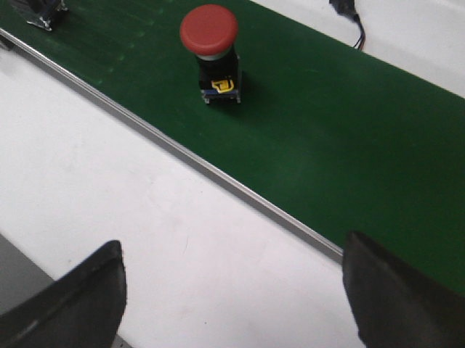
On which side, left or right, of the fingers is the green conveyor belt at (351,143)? Right
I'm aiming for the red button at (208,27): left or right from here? Left
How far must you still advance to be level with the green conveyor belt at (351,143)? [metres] 0.160 m
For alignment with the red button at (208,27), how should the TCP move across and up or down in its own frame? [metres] 0.017 m to the left, 0.073 m up
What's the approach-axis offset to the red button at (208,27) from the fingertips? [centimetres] 13.3 cm
